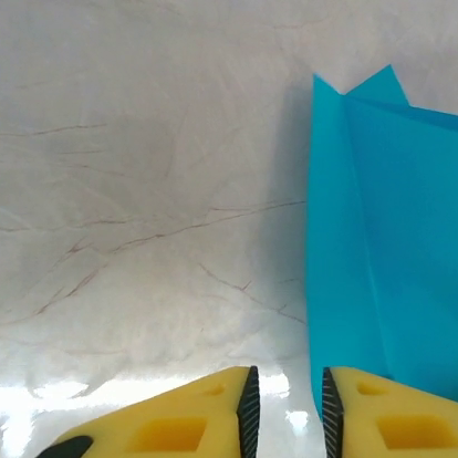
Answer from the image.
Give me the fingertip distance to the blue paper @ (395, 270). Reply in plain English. The blue paper is 6.8 centimeters away.
